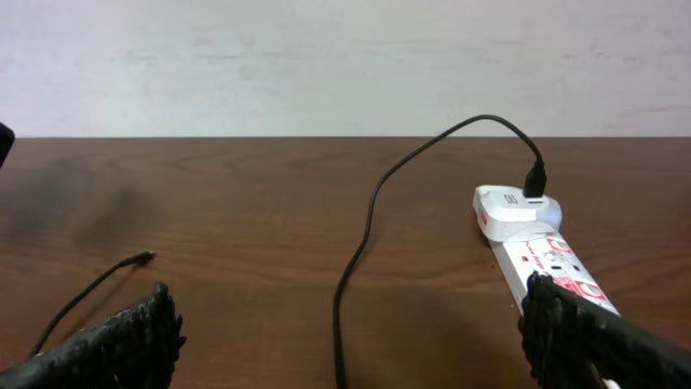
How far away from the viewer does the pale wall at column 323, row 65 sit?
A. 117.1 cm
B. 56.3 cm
B
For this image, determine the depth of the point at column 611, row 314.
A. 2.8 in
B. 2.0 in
A
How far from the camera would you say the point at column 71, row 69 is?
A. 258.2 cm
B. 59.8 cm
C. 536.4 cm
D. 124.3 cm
B
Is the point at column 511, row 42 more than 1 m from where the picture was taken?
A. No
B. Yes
A
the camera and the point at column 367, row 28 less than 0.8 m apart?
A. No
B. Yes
B
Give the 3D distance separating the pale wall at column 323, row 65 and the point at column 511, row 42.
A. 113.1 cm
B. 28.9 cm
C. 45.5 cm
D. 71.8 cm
B
